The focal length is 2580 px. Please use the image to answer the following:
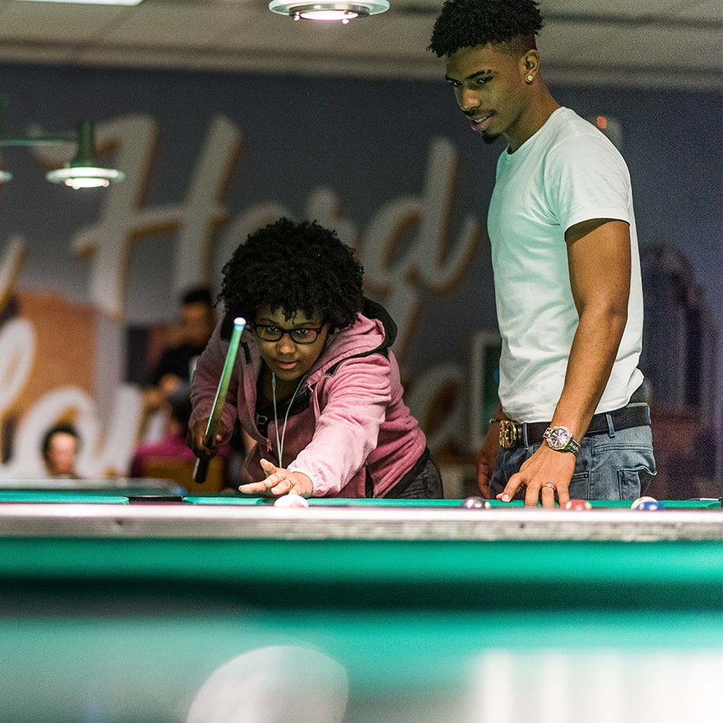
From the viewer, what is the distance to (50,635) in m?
3.42

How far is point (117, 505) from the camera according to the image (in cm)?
349

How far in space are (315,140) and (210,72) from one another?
2.46 feet

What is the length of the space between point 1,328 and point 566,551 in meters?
11.7

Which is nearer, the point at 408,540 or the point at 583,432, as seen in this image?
the point at 408,540

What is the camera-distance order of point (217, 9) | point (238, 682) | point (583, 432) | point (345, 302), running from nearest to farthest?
point (238, 682) → point (583, 432) → point (345, 302) → point (217, 9)

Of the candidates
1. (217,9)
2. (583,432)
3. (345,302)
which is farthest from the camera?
(217,9)

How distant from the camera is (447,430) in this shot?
612 inches

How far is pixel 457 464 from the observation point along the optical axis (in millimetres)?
15375

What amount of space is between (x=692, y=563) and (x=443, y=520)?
1.25ft

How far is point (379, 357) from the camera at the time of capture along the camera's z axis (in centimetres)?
524

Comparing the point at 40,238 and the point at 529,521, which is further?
the point at 40,238

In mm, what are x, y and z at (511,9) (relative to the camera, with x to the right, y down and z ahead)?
(281, -661, 4840)

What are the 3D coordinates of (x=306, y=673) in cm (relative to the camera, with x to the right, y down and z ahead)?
(-7, 42, 349)

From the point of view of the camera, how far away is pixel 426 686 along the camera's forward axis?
3521 mm

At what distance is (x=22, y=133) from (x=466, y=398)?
3096mm

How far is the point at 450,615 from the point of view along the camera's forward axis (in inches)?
140

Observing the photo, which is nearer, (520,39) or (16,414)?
(520,39)

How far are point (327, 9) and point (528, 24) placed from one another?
1.24 m

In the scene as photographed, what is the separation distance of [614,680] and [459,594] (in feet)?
0.81

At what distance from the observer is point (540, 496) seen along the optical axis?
434 cm

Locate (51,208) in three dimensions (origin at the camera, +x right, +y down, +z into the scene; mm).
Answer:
(-1826, -900, 15172)

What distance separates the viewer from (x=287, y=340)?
16.6 feet
